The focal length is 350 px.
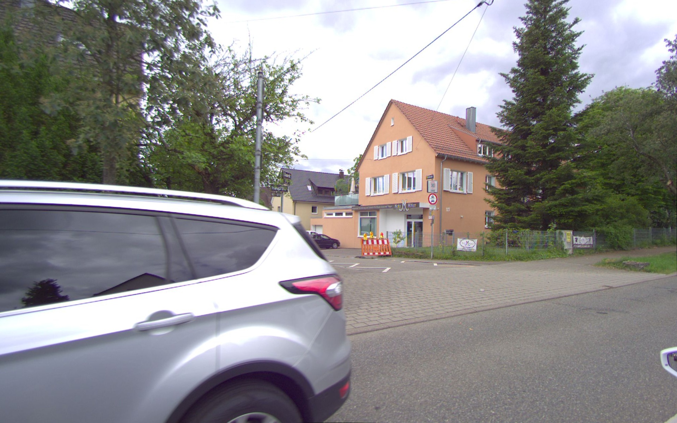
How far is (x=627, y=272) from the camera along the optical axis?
1090 cm

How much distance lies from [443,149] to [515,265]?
14944mm

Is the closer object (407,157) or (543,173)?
(543,173)

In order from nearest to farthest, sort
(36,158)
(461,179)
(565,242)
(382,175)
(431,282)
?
(36,158) → (431,282) → (565,242) → (461,179) → (382,175)

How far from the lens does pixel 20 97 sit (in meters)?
6.90

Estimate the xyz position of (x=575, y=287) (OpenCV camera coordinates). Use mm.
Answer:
(5669, 1720, 8403)

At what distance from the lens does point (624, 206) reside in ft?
78.4

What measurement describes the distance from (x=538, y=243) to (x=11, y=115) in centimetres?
1885

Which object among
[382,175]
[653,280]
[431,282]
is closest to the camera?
[431,282]

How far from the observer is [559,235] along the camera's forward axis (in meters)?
16.4

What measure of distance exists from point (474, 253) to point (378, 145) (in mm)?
17740

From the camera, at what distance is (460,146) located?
28128 mm

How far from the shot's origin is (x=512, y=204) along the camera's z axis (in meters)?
20.1

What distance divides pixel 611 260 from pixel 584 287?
233 inches

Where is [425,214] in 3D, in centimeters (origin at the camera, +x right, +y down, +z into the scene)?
(634, 2, 2617)

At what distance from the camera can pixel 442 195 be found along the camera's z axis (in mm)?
26191

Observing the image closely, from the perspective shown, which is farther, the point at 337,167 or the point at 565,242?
the point at 337,167

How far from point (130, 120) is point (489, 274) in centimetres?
955

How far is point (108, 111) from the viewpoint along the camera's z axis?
3.79 metres

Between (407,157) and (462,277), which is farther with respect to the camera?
(407,157)

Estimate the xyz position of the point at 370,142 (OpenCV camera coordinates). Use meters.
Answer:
(2.69, -6.38, 32.41)

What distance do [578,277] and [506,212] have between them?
36.4ft

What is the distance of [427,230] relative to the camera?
2594cm
